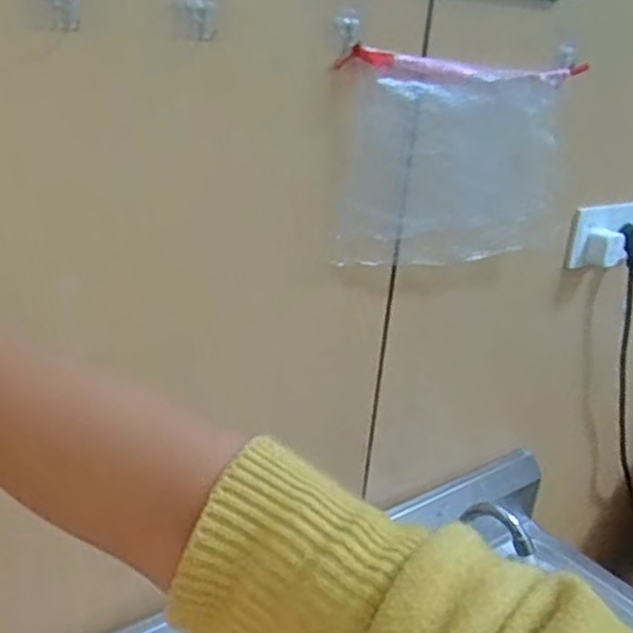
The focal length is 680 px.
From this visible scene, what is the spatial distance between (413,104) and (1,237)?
1.387 feet

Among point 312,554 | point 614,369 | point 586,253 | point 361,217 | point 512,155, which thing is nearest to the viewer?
point 312,554

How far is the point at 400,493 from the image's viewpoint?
993mm

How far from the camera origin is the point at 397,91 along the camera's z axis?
665mm

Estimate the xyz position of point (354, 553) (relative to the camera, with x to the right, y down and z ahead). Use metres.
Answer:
(0.013, 0.081, 0.237)

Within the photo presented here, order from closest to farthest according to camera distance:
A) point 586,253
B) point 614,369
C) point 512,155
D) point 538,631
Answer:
1. point 538,631
2. point 512,155
3. point 586,253
4. point 614,369

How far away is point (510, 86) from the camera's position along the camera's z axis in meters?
0.76

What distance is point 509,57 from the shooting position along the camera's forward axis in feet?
2.76

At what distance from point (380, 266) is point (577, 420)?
0.65 meters

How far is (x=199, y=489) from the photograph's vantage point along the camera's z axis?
26.0cm

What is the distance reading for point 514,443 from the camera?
40.93 inches

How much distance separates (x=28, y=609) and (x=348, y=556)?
1.746ft

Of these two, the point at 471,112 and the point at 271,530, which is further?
the point at 471,112

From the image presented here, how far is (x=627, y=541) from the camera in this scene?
1.37 m

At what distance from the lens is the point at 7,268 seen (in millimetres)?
612

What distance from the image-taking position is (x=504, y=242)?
856 millimetres

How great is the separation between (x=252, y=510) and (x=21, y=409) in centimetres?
10.1

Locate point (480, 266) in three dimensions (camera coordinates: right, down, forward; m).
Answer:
(0.207, -0.063, 0.867)

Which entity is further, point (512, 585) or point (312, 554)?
point (312, 554)

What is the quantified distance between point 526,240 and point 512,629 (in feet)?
2.38

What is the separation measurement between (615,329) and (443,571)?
1041mm

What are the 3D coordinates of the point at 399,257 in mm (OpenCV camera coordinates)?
(93, -67, 773)
